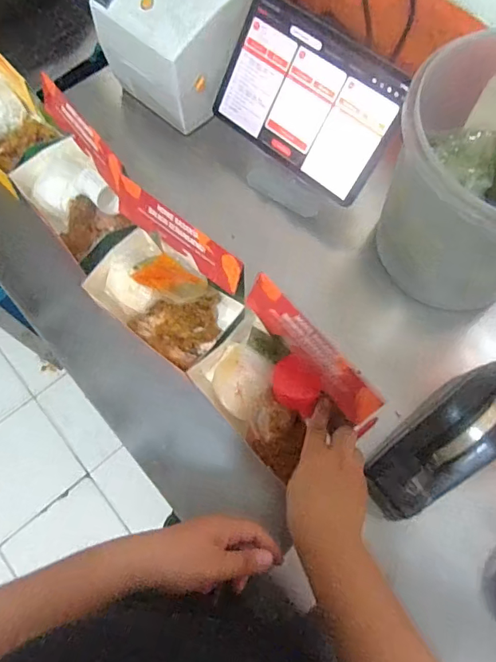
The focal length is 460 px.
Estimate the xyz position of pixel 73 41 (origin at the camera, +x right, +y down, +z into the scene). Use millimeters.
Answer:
(-319, -529, 842)

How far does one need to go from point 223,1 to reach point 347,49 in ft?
0.599

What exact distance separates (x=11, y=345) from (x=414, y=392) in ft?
4.044

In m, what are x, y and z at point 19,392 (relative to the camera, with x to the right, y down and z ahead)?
(-0.710, 0.190, 1.431)

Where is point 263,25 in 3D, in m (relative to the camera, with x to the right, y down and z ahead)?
(0.020, -0.396, 0.598)

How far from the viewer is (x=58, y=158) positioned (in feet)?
2.196

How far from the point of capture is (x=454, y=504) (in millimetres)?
1036

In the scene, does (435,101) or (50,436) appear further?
(50,436)

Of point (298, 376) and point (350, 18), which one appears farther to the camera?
point (350, 18)

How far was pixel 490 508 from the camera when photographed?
0.971 metres

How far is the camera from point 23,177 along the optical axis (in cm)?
64.6

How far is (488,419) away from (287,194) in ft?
1.360

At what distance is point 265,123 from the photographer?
2.096ft

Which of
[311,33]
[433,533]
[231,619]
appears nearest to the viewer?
[231,619]

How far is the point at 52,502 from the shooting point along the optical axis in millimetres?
1314

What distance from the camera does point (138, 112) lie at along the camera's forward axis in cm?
76.7

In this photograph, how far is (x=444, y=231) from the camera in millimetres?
501

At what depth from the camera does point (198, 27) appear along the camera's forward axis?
1.956 ft

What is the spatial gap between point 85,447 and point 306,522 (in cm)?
113.0

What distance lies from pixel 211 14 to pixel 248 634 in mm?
695

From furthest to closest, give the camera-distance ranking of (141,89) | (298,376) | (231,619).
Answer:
(141,89), (298,376), (231,619)

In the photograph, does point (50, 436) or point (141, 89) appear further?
point (50, 436)

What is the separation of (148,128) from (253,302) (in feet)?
1.451
